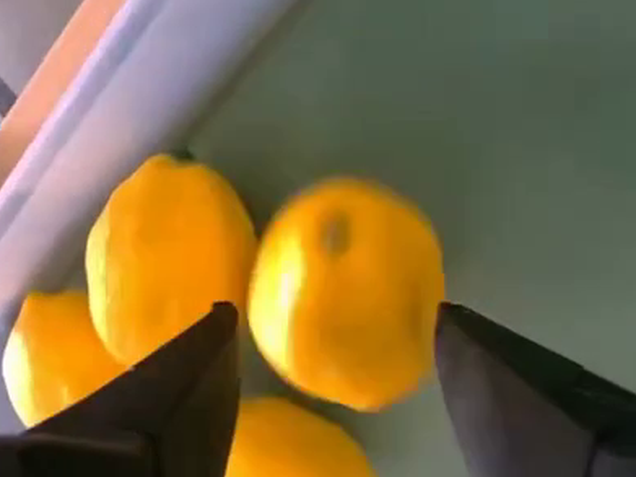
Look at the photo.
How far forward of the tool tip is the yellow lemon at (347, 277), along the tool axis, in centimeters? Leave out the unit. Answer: 1.6
